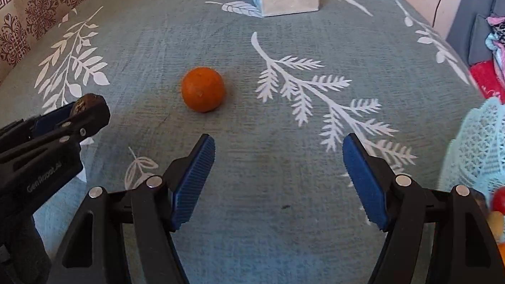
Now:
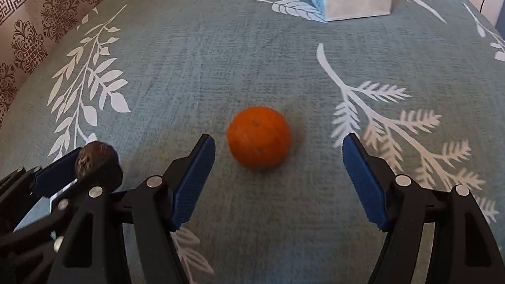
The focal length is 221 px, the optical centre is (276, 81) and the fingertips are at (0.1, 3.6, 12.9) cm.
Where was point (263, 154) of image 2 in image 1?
[203, 94]
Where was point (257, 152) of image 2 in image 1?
[199, 93]
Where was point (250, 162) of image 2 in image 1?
[194, 103]
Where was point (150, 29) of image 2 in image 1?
[124, 24]
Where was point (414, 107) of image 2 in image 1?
[325, 73]
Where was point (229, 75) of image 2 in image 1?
[185, 55]
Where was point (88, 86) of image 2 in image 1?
[72, 69]
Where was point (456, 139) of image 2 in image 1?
[366, 97]
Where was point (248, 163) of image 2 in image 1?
[193, 104]
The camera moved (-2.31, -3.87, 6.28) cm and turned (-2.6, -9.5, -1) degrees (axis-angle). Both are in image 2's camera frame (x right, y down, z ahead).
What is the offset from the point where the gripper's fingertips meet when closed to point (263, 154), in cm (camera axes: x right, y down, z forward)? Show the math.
Match in image 1: (203, 94)
Lens distortion: small
Corrected for the turn = (203, 94) rotated by (2.6, 9.5, 1) degrees = (242, 83)
Parallax in y = 83 - 154 = -71 px
Pixels from centre = 83 - 81 = 2 px
Depth = (focal length · move down - pixels from centre · move ahead) / parallax = (221 · (-3.87) - 2 · 6.28) / (-71) = (-855.27 - 12.56) / (-71) = -867.83 / (-71) = 12.2 cm
Right of the camera ≈ -0.7 cm
Down from the camera ≈ 4.2 cm
From the fingertips = (right, down, depth) - fingertips = (-0.7, 4.2, 12.2) - (0.1, 3.6, 12.9) = (-0.8, 0.6, -0.7) cm
Would closing now pinch that exact spot? yes
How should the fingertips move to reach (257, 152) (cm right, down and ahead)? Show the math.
Match in image 1: (199, 93)
Lens distortion: small
Corrected for the turn = (199, 93) rotated by (2.6, 9.5, 1) degrees = (238, 82)
Parallax in y = 82 - 152 = -70 px
Pixels from centre = 82 - 81 = 1 px
Depth = (focal length · move down - pixels from centre · move ahead) / parallax = (221 · (-3.87) - 1 · 6.28) / (-70) = (-855.27 - 6.28) / (-70) = -861.55 / (-70) = 12.3 cm
Right of the camera ≈ -1.1 cm
Down from the camera ≈ 4.1 cm
From the fingertips = (right, down, depth) - fingertips = (-1.1, 4.1, 12.3) - (0.1, 3.6, 12.9) = (-1.2, 0.5, -0.6) cm
Would closing now pinch that exact spot? yes
